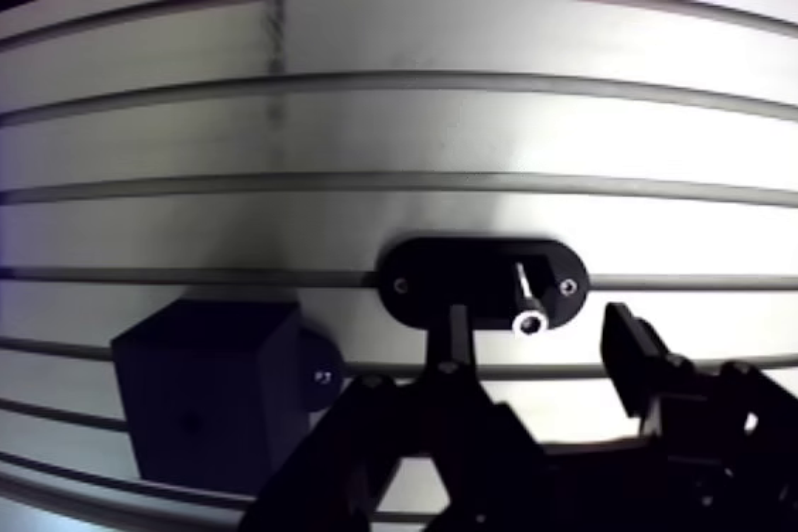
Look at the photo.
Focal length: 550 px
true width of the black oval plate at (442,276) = 5 cm
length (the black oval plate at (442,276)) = 11 cm
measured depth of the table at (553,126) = 26 cm
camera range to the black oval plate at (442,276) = 26 cm
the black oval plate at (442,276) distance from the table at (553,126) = 9 cm
